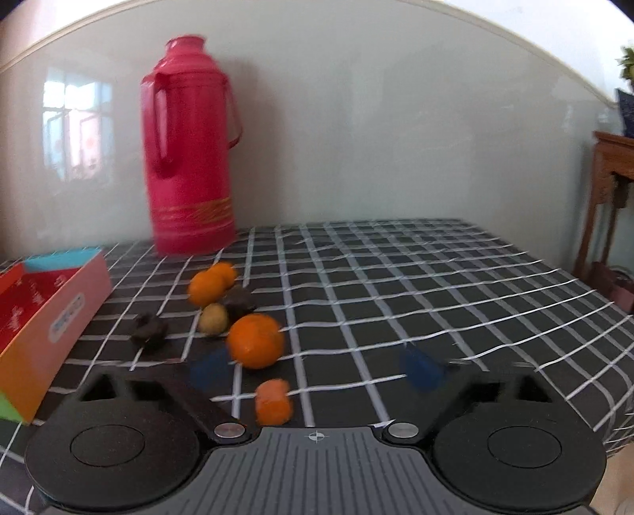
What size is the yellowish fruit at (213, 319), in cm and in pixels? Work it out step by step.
Actual size ≈ 2.8 cm
Edges: (213, 303), (213, 336)
Apparent size = 336 − 303 = 33 px
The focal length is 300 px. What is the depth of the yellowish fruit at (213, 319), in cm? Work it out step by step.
Depth = focal length × actual size ÷ apparent size = 300 × 2.8 ÷ 33 = 25.5 cm
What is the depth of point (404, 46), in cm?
47.0
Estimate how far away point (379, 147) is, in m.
0.55
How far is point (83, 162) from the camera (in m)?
0.44
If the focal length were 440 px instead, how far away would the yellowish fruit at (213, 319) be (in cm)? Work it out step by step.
Depth = focal length × actual size ÷ apparent size = 440 × 2.8 ÷ 33 = 37.3 cm
